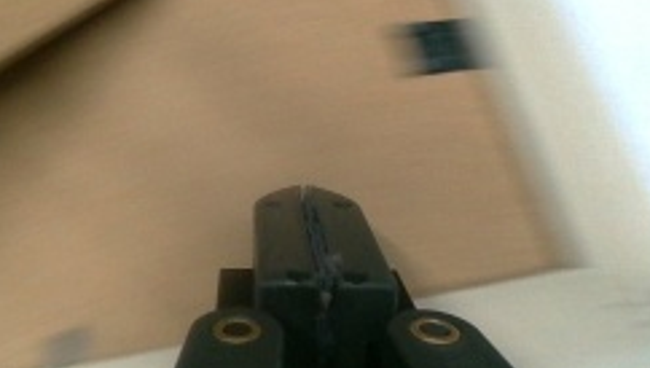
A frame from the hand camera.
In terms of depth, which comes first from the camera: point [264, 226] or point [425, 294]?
Point [264, 226]
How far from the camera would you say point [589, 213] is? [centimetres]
15.2 cm
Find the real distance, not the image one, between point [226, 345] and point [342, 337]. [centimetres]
1.8 cm
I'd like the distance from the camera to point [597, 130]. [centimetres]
16.1 cm
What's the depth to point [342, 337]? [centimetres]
7.9 cm
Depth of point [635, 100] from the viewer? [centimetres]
16.5 cm
